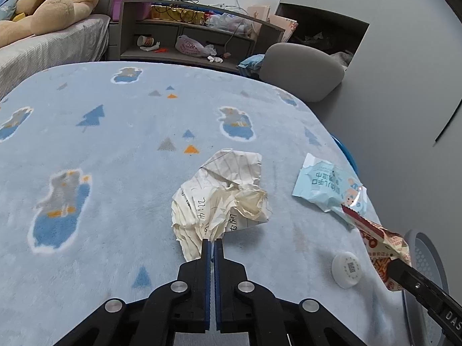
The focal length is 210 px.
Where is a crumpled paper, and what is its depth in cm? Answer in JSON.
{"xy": [226, 195], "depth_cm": 14.2}
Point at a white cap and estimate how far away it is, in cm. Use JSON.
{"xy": [347, 269], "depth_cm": 16.3}
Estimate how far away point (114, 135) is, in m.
0.207
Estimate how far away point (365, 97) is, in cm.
53.7
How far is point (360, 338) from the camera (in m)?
0.128
